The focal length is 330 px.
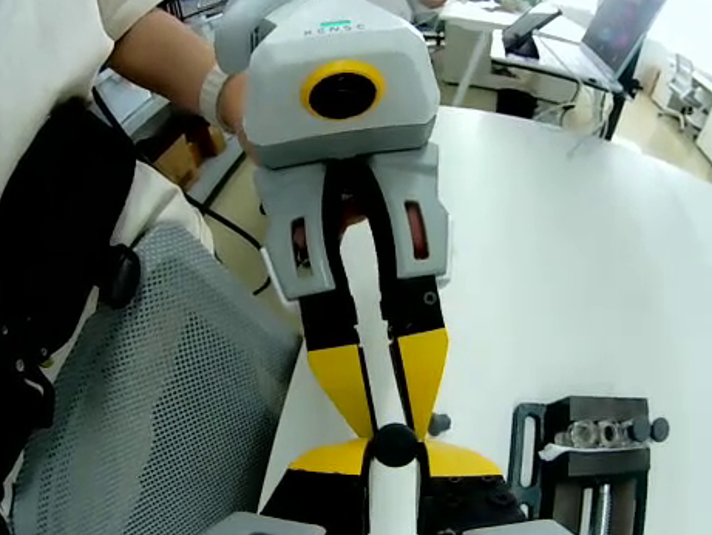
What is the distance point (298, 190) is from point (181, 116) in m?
1.752

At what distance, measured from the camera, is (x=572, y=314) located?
0.857ft

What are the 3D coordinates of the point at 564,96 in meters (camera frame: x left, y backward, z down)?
(-1.610, -1.962, -1.401)

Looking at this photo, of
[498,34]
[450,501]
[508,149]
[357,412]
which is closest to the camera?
[450,501]

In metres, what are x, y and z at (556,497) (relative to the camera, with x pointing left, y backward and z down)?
(-0.132, -0.149, 0.154)

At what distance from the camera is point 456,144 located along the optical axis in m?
0.450

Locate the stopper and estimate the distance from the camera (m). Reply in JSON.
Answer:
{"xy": [396, 446], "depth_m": 0.107}

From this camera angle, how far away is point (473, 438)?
0.690 feet

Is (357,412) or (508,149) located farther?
(508,149)

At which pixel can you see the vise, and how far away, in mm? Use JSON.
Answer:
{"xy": [618, 489], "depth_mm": 135}

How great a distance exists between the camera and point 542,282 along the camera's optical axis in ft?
0.943

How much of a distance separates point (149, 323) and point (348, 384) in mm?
150

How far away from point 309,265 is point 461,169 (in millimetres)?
344

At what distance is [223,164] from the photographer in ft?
5.196

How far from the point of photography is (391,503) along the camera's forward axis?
18.8 cm

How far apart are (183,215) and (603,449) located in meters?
0.344

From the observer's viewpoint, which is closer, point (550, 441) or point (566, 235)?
point (550, 441)

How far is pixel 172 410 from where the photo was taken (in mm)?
191

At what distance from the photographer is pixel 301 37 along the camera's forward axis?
8.3 centimetres
